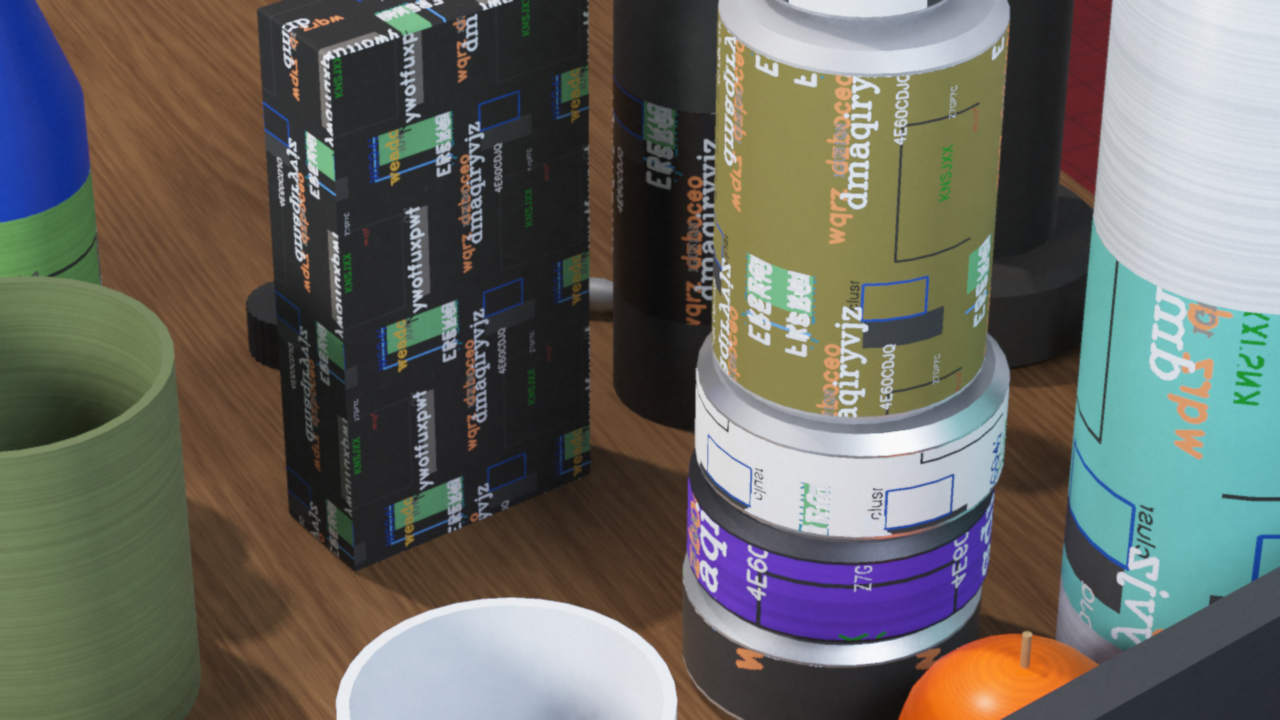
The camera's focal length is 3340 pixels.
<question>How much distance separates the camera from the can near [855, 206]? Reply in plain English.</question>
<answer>Looks like 83.8 cm.</answer>
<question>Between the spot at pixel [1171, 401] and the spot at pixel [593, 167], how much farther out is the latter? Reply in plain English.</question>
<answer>by 35.3 cm</answer>
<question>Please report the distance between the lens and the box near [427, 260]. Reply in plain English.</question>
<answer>Roughly 96.0 cm from the viewpoint.</answer>
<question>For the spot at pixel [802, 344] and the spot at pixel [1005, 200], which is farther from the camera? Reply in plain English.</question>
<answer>That would be the spot at pixel [1005, 200].</answer>
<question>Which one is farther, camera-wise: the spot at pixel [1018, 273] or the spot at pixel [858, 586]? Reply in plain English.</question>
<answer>The spot at pixel [1018, 273] is more distant.</answer>
